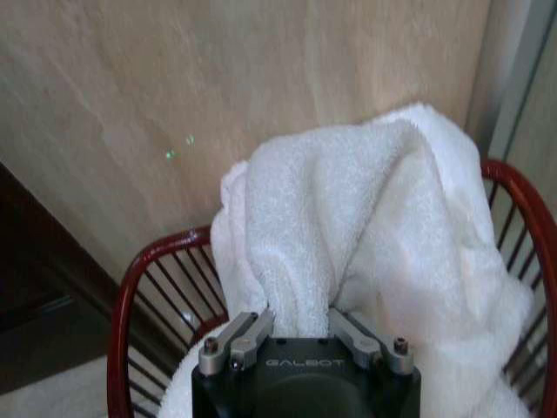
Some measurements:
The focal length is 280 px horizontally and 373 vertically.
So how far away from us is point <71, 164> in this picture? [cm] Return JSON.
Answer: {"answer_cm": 27.6}
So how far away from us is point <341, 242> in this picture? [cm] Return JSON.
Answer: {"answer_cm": 18.5}
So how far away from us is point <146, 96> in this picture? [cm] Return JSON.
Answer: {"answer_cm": 25.1}
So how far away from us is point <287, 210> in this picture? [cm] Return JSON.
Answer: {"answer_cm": 18.4}
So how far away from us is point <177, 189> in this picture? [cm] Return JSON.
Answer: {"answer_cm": 31.0}
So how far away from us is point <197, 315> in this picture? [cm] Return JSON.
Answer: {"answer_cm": 42.8}
